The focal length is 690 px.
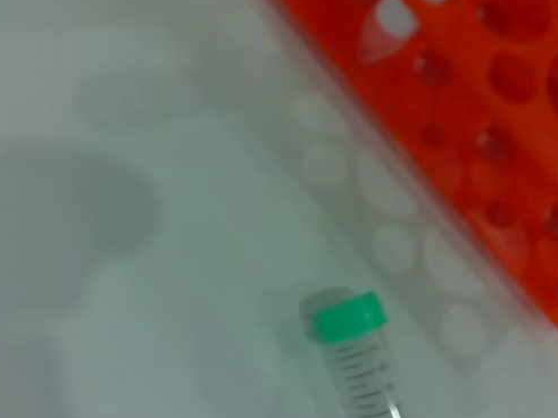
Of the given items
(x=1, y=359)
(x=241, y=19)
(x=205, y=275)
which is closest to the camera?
(x=1, y=359)

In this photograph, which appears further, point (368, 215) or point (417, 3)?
point (368, 215)

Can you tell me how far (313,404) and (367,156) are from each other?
8.5 centimetres

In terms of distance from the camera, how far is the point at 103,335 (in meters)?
0.198

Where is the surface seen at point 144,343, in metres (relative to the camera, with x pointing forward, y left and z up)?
(0.201, 0.039, -0.039)

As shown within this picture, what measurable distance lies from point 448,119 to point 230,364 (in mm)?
112

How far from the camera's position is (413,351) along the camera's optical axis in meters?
0.225

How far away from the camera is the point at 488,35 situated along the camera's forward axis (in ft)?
0.643

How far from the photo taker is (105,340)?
0.198 metres

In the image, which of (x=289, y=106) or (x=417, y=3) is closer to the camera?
(x=417, y=3)

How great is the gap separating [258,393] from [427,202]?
8.9cm

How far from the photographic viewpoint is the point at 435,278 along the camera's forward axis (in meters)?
0.234

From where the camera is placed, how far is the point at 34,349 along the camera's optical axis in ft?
0.630

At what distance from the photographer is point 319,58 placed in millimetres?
241

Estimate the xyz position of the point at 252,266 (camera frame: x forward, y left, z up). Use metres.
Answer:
(0.216, 0.008, -0.018)

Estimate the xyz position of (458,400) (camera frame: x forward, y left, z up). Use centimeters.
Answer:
(22.6, -5.9, -6.3)

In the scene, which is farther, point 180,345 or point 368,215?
point 368,215

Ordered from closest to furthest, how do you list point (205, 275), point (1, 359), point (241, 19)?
point (1, 359) < point (205, 275) < point (241, 19)

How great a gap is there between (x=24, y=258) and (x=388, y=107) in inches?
4.91

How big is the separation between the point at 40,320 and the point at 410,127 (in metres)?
0.133

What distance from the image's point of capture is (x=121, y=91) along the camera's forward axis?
0.712 feet

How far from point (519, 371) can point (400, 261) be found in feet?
0.186

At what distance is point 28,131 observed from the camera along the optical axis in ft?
0.675
